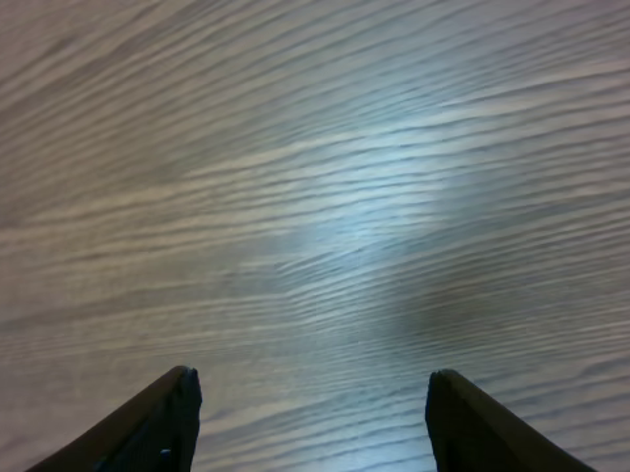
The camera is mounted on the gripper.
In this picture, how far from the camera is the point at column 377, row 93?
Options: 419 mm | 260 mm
260 mm

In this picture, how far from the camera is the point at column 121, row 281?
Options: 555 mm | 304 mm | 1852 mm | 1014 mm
304 mm

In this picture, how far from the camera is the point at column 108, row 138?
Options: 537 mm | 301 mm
301 mm

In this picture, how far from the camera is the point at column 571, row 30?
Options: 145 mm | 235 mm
235 mm

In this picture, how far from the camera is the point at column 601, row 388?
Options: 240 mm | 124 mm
240 mm

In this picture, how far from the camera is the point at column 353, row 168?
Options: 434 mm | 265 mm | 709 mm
265 mm

